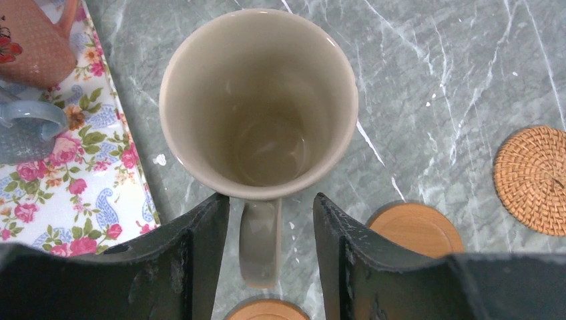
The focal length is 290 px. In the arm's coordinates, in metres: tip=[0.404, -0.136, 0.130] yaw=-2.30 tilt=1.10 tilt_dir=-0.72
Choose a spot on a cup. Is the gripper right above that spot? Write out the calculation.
Cup: pixel (258, 95)
Going straight down, the gripper lands at: (270, 195)
Error right in the image ≈ -0.009 m
Error up in the image ≈ 0.063 m
Image right, in the arm's axes = (cos(yaw), sin(yaw)) = (cos(-2.30), sin(-2.30)) = (-0.666, -0.746)
Image up, in the arm's axes = (-sin(yaw), cos(yaw)) = (0.746, -0.666)
Move = error right × image right + error up × image up = -0.009 × (-0.666, -0.746) + 0.063 × (0.746, -0.666) = (0.053, -0.035) m
Target = tip + move = (0.404, -0.136) + (0.053, -0.035) = (0.457, -0.171) m
Length of the move = √(0.053² + (-0.035)²) = 0.064 m
Lined up (within 0.02 m)? 0.064 ≥ 0.02, so no
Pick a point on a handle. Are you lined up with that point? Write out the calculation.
Handle: pixel (260, 226)
Going straight down, the gripper lands at: (270, 195)
Error right in the image ≈ -0.004 m
Error up in the image ≈ -0.015 m
Image right, in the arm's axes = (cos(yaw), sin(yaw)) = (cos(-2.30), sin(-2.30)) = (-0.666, -0.746)
Image up, in the arm's axes = (-sin(yaw), cos(yaw)) = (0.746, -0.666)
Move = error right × image right + error up × image up = -0.004 × (-0.666, -0.746) + (-0.015) × (0.746, -0.666) = (-0.009, 0.013) m
Target = tip + move = (0.404, -0.136) + (-0.009, 0.013) = (0.395, -0.123) m
Length of the move = √((-0.009)² + 0.013²) = 0.016 m
Lined up (within 0.02 m)? 0.016 < 0.02, so yes
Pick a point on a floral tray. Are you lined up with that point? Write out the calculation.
Floral tray: pixel (77, 207)
Going straight down, the gripper lands at: (270, 195)
Error right in the image ≈ -0.179 m
Error up in the image ≈ -0.002 m
Image right, in the arm's axes = (cos(yaw), sin(yaw)) = (cos(-2.30), sin(-2.30)) = (-0.666, -0.746)
Image up, in the arm's axes = (-sin(yaw), cos(yaw)) = (0.746, -0.666)
Move = error right × image right + error up × image up = -0.179 × (-0.666, -0.746) + (-0.002) × (0.746, -0.666) = (0.118, 0.135) m
Target = tip + move = (0.404, -0.136) + (0.118, 0.135) = (0.522, -0.001) m
Length of the move = √(0.118² + 0.135²) = 0.179 m
Lined up (within 0.02 m)? 0.179 ≥ 0.02, so no
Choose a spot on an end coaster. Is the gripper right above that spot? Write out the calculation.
End coaster: pixel (409, 223)
Going straight down, the gripper lands at: (270, 195)
Error right in the image ≈ 0.117 m
Error up in the image ≈ -0.012 m
Image right, in the arm's axes = (cos(yaw), sin(yaw)) = (cos(-2.30), sin(-2.30)) = (-0.666, -0.746)
Image up, in the arm's axes = (-sin(yaw), cos(yaw)) = (0.746, -0.666)
Move = error right × image right + error up × image up = 0.117 × (-0.666, -0.746) + (-0.012) × (0.746, -0.666) = (-0.087, -0.079) m
Target = tip + move = (0.404, -0.136) + (-0.087, -0.079) = (0.317, -0.215) m
Length of the move = √((-0.087)² + (-0.079)²) = 0.118 m
Lined up (within 0.02 m)? 0.118 ≥ 0.02, so no
